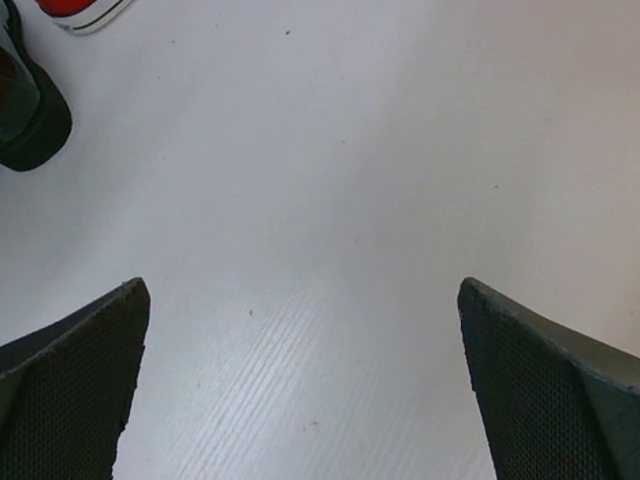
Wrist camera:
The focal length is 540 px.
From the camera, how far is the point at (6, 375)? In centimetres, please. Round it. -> 8 centimetres.
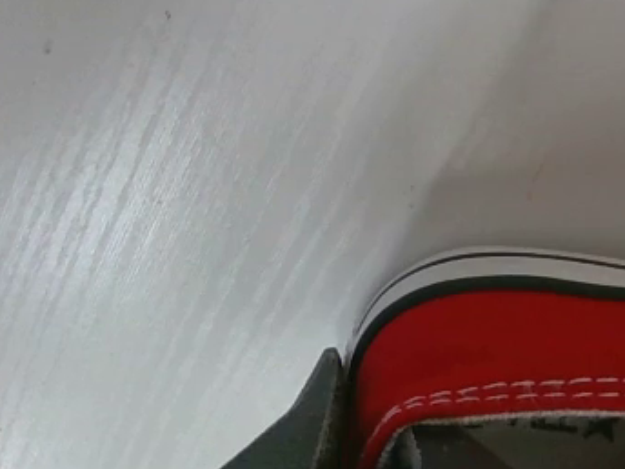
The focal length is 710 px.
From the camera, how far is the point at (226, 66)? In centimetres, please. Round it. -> 15 centimetres.
